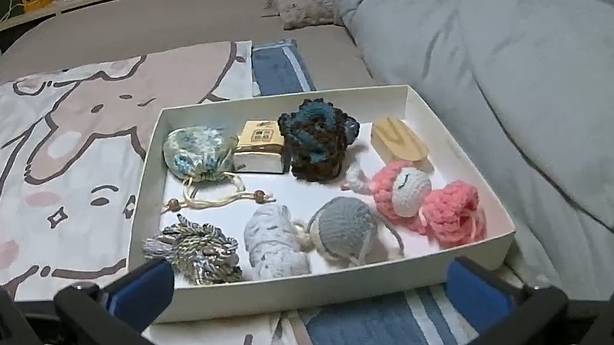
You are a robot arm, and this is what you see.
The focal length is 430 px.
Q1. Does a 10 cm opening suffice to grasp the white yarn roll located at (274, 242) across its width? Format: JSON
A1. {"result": true}

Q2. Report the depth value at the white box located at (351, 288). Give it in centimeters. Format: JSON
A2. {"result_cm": 31.7}

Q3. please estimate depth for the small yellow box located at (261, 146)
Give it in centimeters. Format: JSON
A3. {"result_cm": 46.8}

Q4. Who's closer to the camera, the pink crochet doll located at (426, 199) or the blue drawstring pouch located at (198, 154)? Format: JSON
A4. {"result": "pink crochet doll"}

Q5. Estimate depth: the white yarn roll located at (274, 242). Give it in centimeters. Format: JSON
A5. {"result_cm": 32.9}

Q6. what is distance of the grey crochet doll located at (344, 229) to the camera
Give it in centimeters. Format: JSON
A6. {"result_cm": 33.9}

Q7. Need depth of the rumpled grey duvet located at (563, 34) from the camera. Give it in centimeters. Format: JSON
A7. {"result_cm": 40.1}

